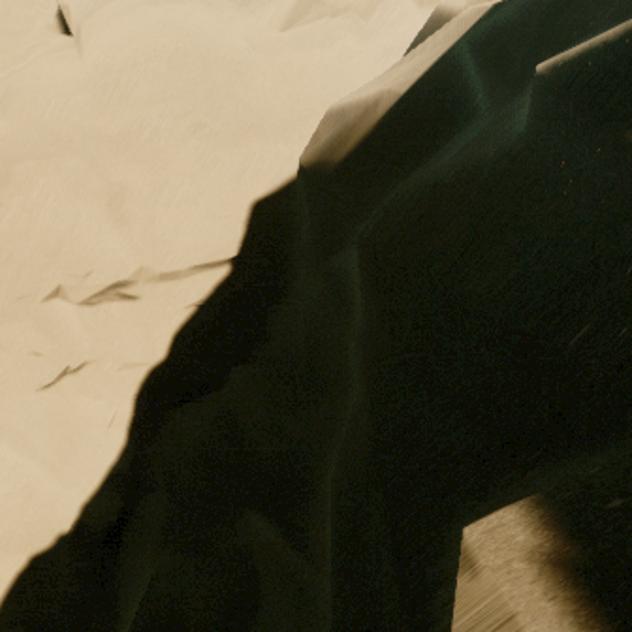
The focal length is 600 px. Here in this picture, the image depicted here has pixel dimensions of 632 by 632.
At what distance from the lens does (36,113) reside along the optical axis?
351 inches

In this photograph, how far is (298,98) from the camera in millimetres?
9332

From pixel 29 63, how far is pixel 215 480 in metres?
7.82

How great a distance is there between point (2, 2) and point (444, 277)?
39.7 ft

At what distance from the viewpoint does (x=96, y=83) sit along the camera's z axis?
8812 millimetres

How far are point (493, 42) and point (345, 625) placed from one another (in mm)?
3121

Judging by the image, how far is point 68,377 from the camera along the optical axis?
10.1 meters

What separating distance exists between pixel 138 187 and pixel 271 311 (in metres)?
3.39

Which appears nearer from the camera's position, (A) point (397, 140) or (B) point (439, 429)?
(B) point (439, 429)

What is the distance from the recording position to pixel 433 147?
4.76 metres

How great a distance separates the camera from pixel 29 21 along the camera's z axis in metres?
10.7

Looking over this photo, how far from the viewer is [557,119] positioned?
1.92 m

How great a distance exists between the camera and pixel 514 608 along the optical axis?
1.29 metres

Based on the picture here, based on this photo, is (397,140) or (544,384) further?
(397,140)

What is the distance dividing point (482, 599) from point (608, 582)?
0.28 meters

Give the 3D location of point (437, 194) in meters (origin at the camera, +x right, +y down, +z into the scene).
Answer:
(0.51, -0.53, 2.63)

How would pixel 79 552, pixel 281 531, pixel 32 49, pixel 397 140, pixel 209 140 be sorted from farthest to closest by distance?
pixel 32 49 → pixel 79 552 → pixel 209 140 → pixel 397 140 → pixel 281 531

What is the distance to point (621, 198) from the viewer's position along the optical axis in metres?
1.64

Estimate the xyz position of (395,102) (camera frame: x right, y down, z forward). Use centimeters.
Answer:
(68, -186, 516)

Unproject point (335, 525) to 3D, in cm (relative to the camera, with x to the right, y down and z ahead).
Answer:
(9, 113, 344)

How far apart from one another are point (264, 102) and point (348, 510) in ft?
24.5

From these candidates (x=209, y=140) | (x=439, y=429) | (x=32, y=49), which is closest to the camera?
(x=439, y=429)

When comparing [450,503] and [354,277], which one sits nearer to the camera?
[450,503]
